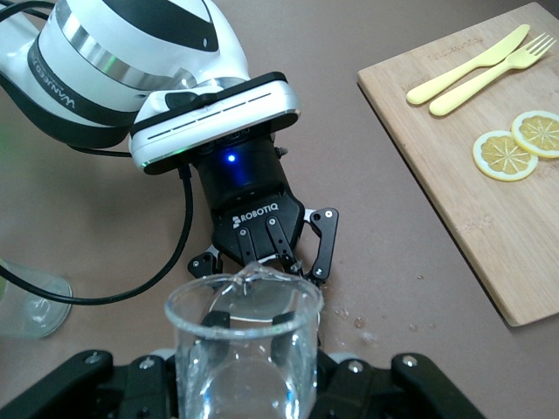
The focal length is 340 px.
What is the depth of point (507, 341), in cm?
29.0
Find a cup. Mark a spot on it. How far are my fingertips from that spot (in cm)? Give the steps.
Where the fingertips would meet: pixel (259, 334), depth ≈ 16.4 cm
Cup: pixel (249, 361), depth ≈ 11.7 cm
Ahead = object depth − fingertip depth = 11.7 − 16.4 = -4.7 cm
Right of the fingertips ≈ 0.0 cm
Down from the fingertips ≈ -0.7 cm
Distance = √(ahead² + right² + down²) = √((-4.7)² + 0.0² + (-0.7)²) = 4.8 cm
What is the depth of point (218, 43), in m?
0.31
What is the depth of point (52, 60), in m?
0.27
